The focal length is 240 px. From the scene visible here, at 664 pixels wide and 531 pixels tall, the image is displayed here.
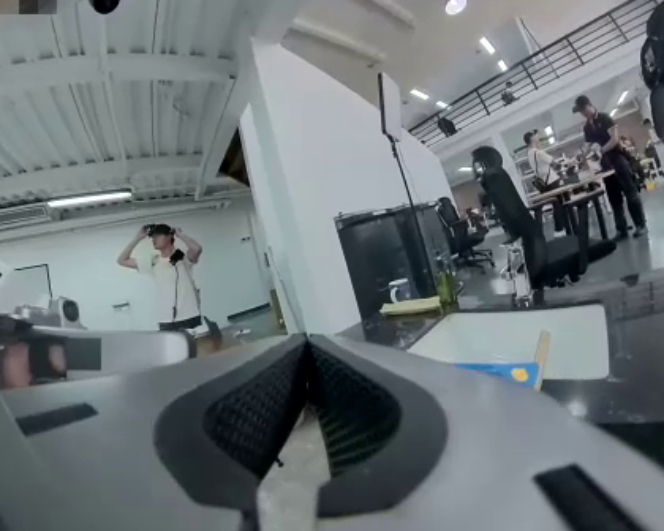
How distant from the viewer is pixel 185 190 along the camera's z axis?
363.5 cm

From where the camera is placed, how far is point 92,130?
1.52 metres

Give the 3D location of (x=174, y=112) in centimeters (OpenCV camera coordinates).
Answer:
(-164.7, -155.6, 186.6)

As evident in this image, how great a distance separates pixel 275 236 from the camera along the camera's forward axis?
2.11 metres

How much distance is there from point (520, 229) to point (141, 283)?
4959mm

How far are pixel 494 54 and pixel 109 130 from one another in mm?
8697

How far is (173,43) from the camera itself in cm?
109.4

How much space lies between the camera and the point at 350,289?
4.498 ft

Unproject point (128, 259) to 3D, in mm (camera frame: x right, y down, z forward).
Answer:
(-1860, 20, 1782)

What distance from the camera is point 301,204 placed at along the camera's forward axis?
4.022 ft

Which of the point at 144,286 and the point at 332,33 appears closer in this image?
the point at 144,286

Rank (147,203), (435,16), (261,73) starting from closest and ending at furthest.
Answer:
1. (261,73)
2. (147,203)
3. (435,16)

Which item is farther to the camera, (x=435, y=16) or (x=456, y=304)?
(x=435, y=16)

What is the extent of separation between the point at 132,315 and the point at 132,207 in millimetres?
1905

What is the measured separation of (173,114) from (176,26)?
3.596ft

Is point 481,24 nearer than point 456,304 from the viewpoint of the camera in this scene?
No

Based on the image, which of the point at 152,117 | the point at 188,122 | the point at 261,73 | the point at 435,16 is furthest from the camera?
the point at 435,16

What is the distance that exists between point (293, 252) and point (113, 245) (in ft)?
13.36

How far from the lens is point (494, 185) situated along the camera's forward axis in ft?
3.94

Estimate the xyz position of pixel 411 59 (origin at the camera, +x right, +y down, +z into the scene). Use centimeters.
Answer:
(263.0, -611.5, 553.5)

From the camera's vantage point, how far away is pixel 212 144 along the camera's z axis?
2.33 metres

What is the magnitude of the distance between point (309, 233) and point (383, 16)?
7470 mm

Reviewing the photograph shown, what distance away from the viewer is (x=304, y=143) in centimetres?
129.1
